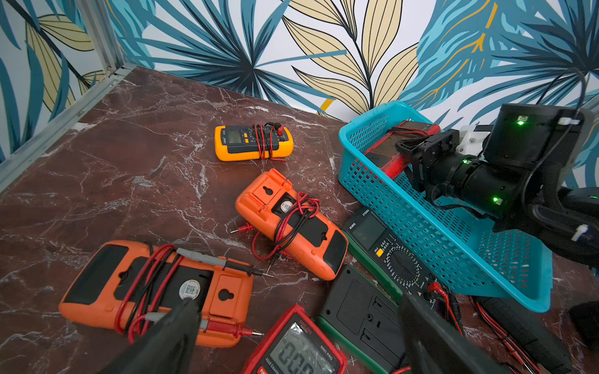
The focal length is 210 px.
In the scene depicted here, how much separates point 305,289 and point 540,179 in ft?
0.98

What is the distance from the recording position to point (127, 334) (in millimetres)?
202

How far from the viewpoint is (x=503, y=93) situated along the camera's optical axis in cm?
55.2

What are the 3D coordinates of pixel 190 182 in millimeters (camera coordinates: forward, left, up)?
(346, 179, 5)

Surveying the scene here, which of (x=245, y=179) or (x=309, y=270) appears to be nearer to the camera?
(x=309, y=270)

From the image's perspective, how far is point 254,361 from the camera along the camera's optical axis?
0.20 m

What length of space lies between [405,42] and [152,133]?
556 millimetres

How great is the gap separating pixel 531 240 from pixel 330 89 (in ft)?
1.59

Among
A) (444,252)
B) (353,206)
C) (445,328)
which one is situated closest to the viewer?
(445,328)

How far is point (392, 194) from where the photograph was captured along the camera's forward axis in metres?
0.33

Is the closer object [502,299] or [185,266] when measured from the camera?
[185,266]

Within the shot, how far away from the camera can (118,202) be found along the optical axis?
0.30 metres

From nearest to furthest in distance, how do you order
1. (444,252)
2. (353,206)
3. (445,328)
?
(445,328) < (444,252) < (353,206)

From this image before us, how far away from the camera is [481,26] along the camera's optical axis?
0.45 meters

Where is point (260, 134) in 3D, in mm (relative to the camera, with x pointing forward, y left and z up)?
(384, 70, 88)

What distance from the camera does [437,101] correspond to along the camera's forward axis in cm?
57.1

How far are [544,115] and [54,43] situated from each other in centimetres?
72.8

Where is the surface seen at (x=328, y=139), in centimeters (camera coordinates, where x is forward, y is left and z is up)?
(51.3, -7.1, 10.5)

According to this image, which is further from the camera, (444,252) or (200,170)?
(200,170)

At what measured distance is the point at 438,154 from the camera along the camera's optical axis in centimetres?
32.8

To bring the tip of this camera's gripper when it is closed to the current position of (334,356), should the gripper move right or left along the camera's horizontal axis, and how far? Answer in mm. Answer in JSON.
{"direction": "right", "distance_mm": 37}

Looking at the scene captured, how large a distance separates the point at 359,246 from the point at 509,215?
0.18 m

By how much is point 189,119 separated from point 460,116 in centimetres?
71.0

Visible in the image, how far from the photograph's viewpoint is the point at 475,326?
13.21 inches

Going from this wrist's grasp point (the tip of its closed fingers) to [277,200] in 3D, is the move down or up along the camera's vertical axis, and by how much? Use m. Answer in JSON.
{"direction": "up", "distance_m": 0.031}

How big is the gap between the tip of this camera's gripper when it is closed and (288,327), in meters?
0.16

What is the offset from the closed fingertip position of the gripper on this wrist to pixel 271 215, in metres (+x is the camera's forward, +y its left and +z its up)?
(0.194, 0.038, 0.012)
